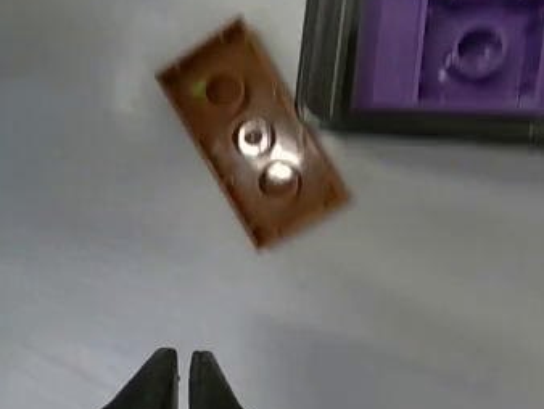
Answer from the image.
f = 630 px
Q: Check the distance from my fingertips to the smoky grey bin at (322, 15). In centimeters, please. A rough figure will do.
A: 12 centimeters in a straight line.
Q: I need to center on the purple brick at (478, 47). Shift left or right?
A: Should be right.
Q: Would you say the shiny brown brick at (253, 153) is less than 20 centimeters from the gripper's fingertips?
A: Yes.
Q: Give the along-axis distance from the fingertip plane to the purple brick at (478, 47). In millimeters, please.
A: 71 millimeters along the approach axis.
